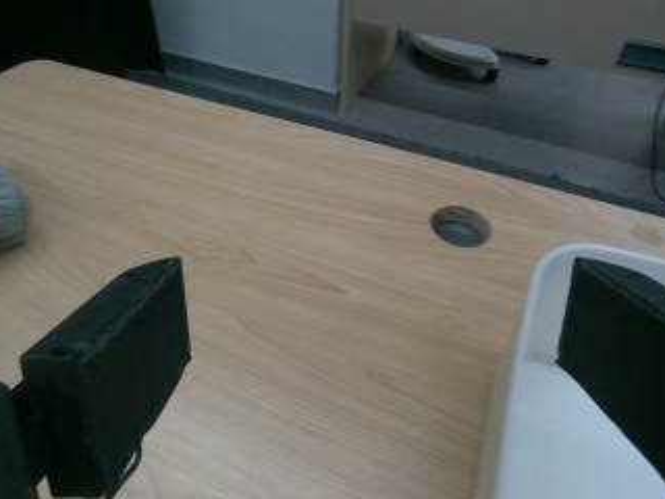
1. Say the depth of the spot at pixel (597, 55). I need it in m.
About 1.210 metres.
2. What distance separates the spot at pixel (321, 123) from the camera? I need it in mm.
The depth is 1578 millimetres.
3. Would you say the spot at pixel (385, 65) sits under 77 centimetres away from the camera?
No
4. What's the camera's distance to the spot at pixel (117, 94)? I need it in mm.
501 millimetres or so.
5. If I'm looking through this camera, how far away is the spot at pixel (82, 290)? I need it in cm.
It's roughly 31.3 centimetres from the lens.
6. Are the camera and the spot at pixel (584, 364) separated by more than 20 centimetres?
No
